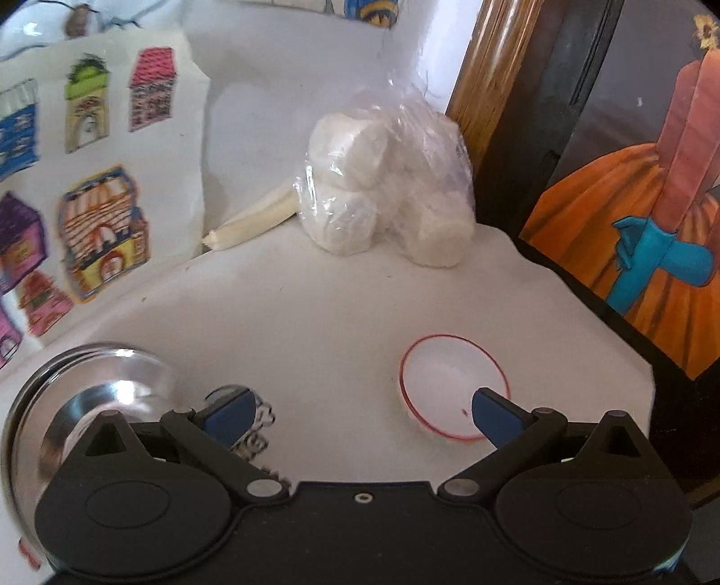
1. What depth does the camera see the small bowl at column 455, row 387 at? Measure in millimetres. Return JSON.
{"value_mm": 256}
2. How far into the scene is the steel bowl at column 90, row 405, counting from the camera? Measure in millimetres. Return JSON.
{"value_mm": 167}
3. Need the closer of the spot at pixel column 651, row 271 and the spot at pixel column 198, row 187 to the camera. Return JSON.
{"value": "spot at pixel column 198, row 187"}
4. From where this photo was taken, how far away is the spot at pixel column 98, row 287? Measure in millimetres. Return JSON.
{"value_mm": 222}
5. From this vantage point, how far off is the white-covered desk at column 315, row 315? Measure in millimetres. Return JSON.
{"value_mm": 292}
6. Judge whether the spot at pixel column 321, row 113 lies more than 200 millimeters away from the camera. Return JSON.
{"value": true}
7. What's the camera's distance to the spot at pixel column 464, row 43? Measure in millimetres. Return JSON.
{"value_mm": 345}
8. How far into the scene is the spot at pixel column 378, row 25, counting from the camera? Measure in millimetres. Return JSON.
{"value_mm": 290}
